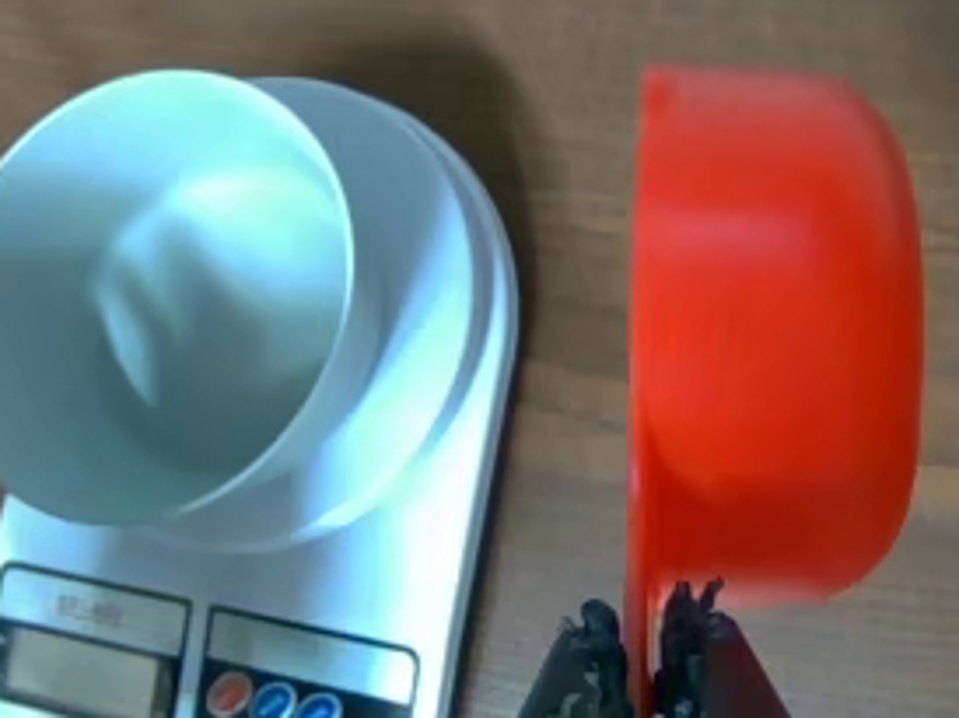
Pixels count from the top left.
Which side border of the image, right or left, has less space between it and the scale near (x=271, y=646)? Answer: Left.
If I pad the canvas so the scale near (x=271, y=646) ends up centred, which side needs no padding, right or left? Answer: Right.
